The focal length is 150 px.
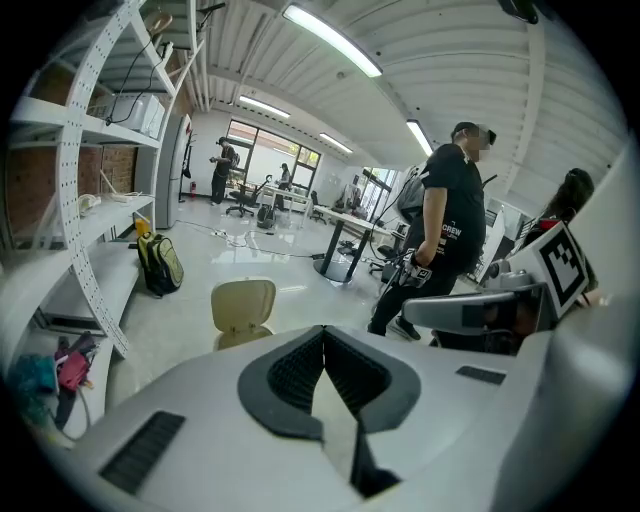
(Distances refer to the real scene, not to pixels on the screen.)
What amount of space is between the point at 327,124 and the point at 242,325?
431.8cm

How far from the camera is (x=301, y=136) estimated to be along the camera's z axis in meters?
4.22

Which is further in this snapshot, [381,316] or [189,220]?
[189,220]

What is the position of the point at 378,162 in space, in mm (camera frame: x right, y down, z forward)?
(1959, -3142, 4482)

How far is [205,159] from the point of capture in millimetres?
3182

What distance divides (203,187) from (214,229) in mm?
2756

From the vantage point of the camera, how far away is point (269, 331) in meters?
0.48

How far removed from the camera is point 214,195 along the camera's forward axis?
126.31 inches

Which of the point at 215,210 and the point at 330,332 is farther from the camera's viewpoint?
the point at 215,210

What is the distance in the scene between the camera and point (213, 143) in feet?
10.21

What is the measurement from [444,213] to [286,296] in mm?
1251

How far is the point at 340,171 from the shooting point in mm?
5344

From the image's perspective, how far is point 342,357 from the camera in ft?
0.27

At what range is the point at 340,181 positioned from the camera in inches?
216.19

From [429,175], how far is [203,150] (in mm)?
5145

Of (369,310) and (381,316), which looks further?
(369,310)

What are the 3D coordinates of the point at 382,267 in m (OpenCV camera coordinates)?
(1.036, 0.215, 2.424)

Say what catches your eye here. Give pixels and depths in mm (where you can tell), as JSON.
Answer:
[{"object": "bin", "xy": [243, 311], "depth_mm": 419}, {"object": "backpack", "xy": [158, 262]}]
